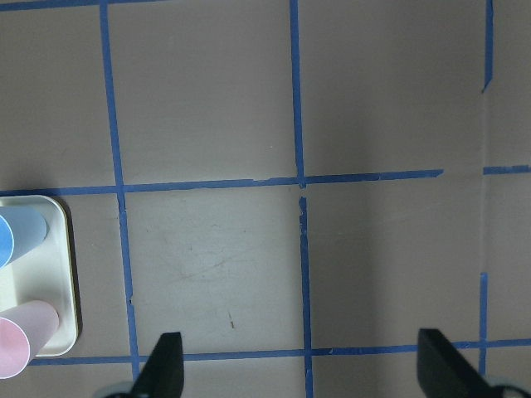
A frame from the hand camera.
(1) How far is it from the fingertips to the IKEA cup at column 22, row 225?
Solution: 42.5cm
